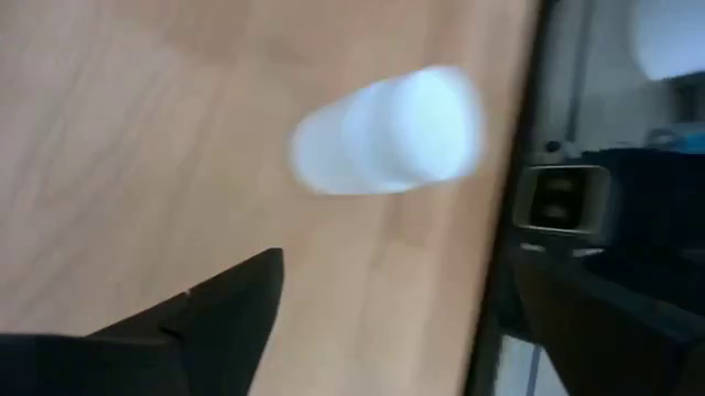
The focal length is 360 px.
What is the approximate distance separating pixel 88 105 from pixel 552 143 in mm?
295

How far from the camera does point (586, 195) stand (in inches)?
8.42

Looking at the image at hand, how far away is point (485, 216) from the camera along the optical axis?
0.25 m

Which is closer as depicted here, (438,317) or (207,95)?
(207,95)

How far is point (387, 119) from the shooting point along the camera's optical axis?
111 millimetres

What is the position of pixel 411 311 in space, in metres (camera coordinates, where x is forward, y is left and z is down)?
(0.205, -0.032, 0.063)

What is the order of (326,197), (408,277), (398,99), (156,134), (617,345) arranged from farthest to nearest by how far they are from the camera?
(408,277) > (326,197) > (156,134) > (398,99) > (617,345)

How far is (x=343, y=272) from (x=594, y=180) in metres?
0.16

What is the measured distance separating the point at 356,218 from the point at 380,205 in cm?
1.7

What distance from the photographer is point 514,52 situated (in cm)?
27.5

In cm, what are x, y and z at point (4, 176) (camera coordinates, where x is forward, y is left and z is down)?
(10.9, 10.8, -0.8)

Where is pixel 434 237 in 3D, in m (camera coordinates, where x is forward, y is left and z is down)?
(0.217, -0.048, 0.021)

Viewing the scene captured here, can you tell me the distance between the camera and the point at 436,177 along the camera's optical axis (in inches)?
4.63

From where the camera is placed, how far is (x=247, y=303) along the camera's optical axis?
8.2 cm

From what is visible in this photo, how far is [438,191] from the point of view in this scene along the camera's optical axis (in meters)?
0.22

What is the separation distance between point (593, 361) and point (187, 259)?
13.2 centimetres

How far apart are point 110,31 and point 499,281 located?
24.6cm

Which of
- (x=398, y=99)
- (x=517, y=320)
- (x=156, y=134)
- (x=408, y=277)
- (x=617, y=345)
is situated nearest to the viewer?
(x=617, y=345)

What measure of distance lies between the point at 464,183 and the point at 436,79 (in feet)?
0.42

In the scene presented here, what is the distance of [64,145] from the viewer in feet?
0.38

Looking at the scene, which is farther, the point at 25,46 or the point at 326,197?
the point at 326,197

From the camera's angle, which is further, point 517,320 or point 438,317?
point 517,320

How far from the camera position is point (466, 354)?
0.764 ft
